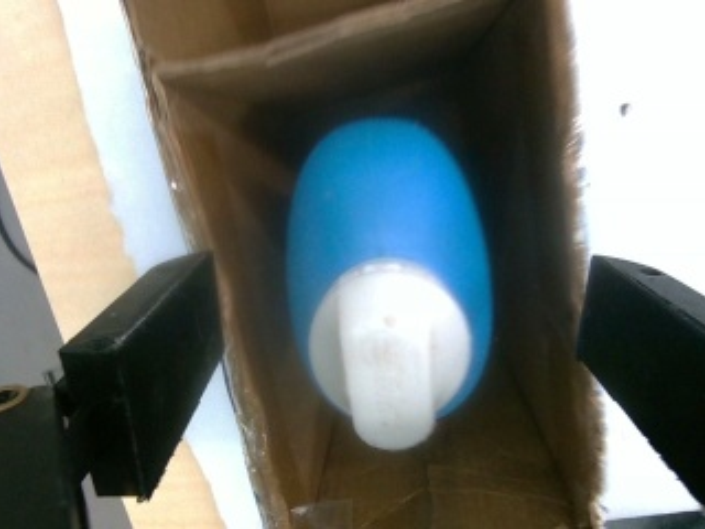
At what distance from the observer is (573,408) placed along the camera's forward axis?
0.132 metres

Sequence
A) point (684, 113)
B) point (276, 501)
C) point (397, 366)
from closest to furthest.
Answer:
point (397, 366) → point (276, 501) → point (684, 113)

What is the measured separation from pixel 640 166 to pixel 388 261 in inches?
9.49

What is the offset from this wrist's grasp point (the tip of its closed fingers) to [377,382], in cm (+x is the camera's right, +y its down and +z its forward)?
(-0.6, 1.0, -4.2)

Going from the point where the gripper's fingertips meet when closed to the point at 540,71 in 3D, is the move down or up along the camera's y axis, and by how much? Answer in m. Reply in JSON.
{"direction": "up", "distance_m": 0.055}

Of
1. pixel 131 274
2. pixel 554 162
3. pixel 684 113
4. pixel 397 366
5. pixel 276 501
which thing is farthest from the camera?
pixel 131 274

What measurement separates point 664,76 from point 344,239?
25.0 centimetres

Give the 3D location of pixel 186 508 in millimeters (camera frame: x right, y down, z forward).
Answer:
(-122, 178, 348)

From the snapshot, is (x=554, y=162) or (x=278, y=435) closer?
(x=554, y=162)

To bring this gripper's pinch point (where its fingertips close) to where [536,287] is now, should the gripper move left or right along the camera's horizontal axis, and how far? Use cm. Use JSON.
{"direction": "right", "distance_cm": 4.7}

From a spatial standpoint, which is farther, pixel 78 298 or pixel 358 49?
pixel 78 298

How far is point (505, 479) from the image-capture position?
0.160 m

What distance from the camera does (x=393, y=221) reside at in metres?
0.090

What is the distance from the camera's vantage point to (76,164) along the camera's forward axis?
1.002ft

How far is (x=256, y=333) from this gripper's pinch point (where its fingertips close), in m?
0.054

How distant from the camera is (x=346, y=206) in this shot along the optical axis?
0.094 m

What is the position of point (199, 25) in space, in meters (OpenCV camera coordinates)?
(-0.049, -0.077, 0.152)

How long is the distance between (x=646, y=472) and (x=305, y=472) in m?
0.247

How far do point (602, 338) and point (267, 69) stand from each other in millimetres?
100

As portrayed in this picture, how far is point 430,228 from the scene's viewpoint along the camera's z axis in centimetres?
9.2

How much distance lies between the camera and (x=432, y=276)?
0.080 metres

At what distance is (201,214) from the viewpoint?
0.411 feet

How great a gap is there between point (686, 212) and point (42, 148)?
15.40 inches

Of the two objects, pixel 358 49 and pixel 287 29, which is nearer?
pixel 358 49

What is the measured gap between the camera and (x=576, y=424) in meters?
0.132

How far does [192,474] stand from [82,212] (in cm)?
19.6

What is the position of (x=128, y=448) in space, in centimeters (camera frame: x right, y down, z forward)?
(-3.3, 2.7, 7.1)
